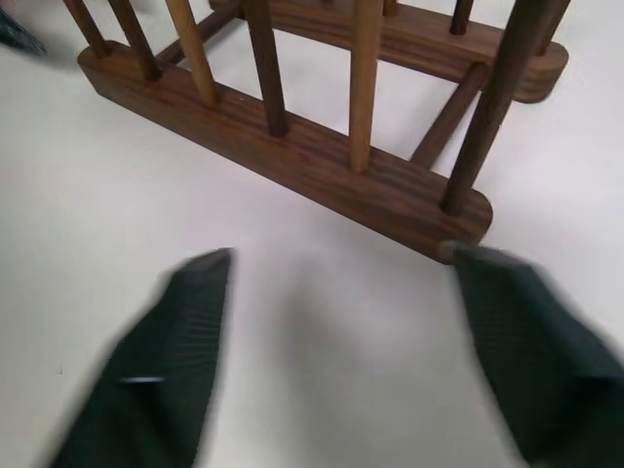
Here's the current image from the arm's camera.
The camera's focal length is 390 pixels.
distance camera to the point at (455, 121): 166 millimetres
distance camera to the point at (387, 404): 111 millimetres
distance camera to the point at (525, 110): 178 millimetres
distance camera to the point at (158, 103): 180 millimetres
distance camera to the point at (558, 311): 67 millimetres
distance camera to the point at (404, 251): 141 millimetres
